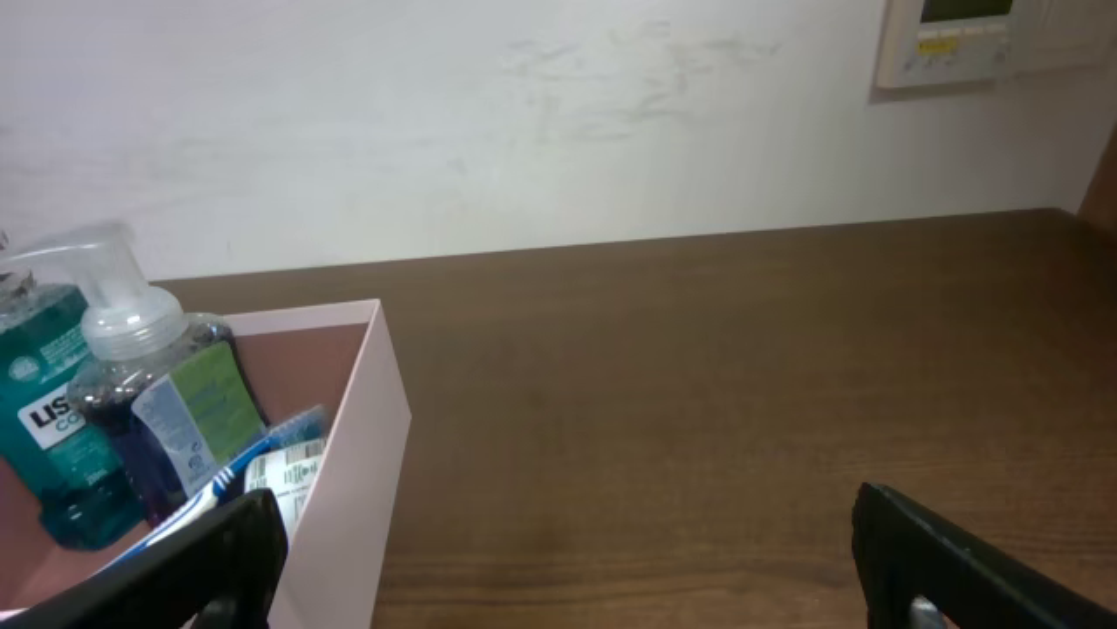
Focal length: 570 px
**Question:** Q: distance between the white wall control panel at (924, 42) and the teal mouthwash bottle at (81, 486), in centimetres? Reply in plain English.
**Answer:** A string stretched from the white wall control panel at (924, 42) to the teal mouthwash bottle at (81, 486) would measure 74.4 cm.

